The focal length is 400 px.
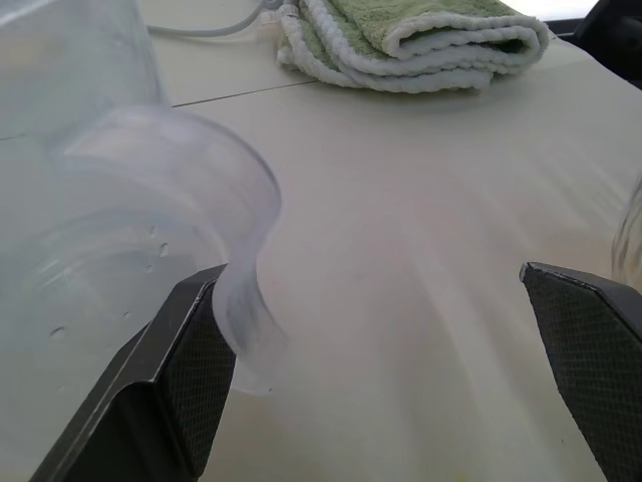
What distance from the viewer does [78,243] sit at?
133 mm

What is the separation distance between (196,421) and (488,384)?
0.101 metres

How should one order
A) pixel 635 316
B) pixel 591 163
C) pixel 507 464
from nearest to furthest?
pixel 635 316
pixel 507 464
pixel 591 163

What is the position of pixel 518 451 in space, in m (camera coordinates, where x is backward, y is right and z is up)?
(-0.116, 0.060, -0.062)

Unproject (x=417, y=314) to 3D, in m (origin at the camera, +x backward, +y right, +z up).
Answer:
(-0.144, 0.037, -0.026)

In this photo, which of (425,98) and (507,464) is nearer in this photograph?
(507,464)

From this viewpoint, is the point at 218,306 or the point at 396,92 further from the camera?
the point at 396,92

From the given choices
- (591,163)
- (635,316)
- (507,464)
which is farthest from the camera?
(591,163)

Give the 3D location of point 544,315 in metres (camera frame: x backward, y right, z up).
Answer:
(-0.089, 0.052, -0.017)

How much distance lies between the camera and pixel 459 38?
222mm

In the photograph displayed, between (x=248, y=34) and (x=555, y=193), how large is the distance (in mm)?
228

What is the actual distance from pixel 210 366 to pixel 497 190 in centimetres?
16.7

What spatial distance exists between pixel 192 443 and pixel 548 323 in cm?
7.7

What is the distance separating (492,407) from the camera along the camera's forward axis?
0.406 feet

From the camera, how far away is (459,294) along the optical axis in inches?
5.93

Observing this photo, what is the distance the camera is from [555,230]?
175 mm

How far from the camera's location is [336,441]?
0.372 feet

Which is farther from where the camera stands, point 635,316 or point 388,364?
point 388,364

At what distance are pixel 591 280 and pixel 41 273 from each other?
5.94 inches

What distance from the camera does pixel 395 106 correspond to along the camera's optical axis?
232 millimetres

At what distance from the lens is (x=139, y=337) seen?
0.063m

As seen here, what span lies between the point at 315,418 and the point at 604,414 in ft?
0.242

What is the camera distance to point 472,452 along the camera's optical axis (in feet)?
0.378
